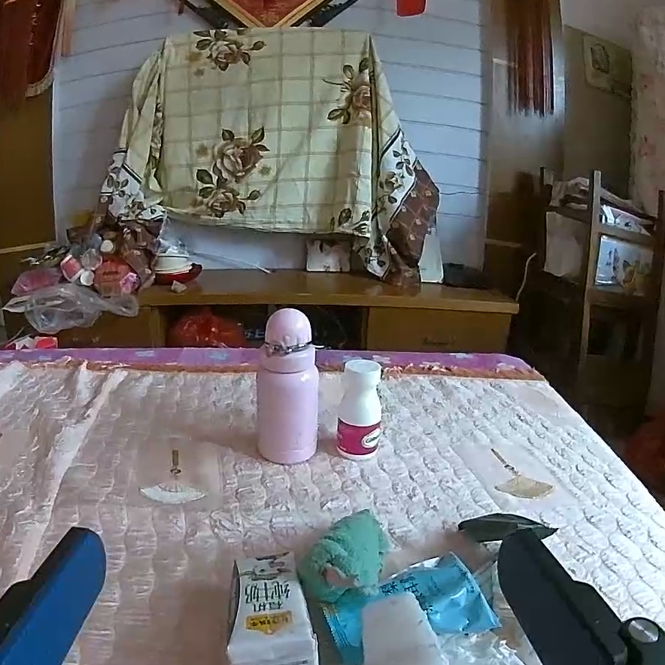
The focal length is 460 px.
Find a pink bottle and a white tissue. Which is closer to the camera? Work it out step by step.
Pink bottle: at (289, 381), depth ≈ 47.6 cm
White tissue: at (402, 655), depth ≈ 21.8 cm
Compare the depths: 21.8 < 47.6
Closer: white tissue
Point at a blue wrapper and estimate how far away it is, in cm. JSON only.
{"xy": [443, 587], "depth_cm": 30.7}
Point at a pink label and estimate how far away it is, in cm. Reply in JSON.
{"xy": [359, 441], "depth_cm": 51.5}
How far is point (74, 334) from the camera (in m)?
1.411
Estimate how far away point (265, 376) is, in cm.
48.3
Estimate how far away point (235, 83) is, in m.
1.327
